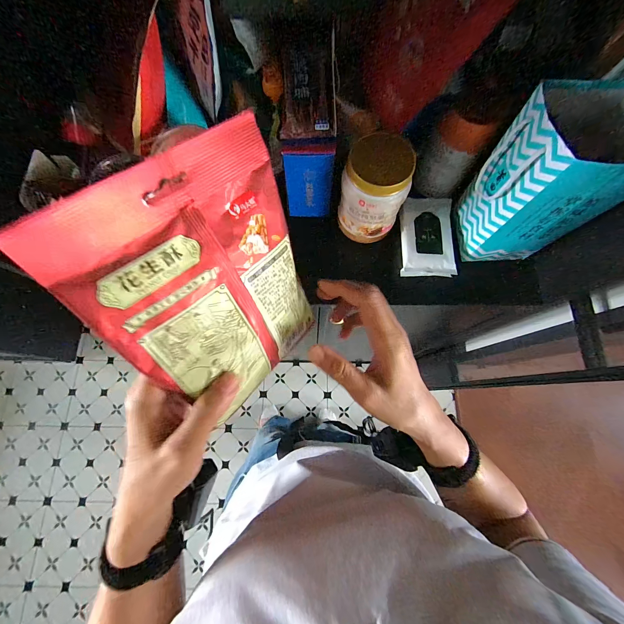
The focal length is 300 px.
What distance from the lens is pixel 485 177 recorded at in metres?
0.43

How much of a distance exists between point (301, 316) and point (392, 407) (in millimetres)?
108

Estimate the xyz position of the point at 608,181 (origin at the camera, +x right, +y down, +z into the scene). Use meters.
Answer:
(0.316, -0.140, 0.316)

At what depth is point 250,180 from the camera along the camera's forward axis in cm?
20.0

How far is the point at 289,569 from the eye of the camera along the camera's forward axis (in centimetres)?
21.1

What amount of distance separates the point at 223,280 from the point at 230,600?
218mm

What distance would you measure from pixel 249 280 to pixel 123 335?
0.278ft

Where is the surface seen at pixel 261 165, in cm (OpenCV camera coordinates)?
(-3.5, -10.1, 20.3)

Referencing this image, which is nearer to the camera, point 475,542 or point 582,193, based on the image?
point 475,542

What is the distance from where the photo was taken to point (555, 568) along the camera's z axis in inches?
9.07

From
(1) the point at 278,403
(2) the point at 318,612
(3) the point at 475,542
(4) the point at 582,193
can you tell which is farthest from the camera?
(1) the point at 278,403

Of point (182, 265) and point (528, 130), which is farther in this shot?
point (528, 130)

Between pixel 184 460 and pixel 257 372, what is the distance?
0.08m

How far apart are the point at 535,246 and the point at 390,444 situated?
15.11 inches

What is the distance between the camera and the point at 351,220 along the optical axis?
0.49m

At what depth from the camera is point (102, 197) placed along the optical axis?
0.15 meters

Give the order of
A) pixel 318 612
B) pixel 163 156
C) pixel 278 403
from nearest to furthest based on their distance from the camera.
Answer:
1. pixel 163 156
2. pixel 318 612
3. pixel 278 403

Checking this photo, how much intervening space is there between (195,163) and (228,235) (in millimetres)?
44

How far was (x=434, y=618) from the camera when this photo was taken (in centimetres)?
17.5

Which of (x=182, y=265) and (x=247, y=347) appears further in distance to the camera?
(x=247, y=347)

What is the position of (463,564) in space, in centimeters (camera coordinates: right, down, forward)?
(10.6, 17.6, 20.7)

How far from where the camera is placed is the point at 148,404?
19.3cm

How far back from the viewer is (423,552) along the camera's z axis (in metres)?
0.21
